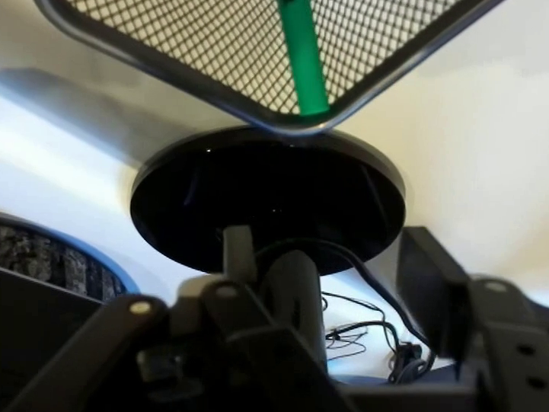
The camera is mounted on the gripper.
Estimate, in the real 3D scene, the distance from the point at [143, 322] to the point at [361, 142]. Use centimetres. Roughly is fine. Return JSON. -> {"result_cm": 27}
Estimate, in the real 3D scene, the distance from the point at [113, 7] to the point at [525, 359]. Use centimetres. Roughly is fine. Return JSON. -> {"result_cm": 12}
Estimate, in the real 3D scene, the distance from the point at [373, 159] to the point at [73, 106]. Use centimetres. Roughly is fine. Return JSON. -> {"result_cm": 19}
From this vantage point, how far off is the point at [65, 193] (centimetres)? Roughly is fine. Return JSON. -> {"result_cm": 39}
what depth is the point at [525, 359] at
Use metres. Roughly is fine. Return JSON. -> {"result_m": 0.10}
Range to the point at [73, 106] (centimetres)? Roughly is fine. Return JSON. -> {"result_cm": 31}
